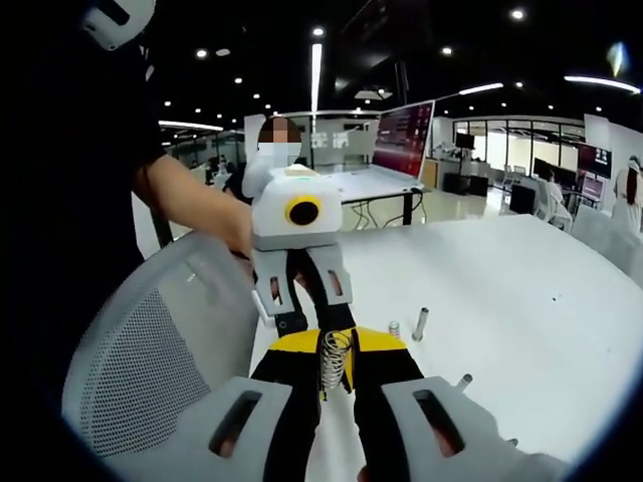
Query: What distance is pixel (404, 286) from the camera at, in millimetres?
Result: 388 mm
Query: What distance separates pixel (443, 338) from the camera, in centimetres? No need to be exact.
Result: 26 cm
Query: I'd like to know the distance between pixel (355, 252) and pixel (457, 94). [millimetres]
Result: 5426 mm
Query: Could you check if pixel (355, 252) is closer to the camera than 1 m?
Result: yep
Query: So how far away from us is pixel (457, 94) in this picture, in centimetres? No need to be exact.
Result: 353 cm
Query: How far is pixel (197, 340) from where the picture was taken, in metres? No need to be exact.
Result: 0.21 m
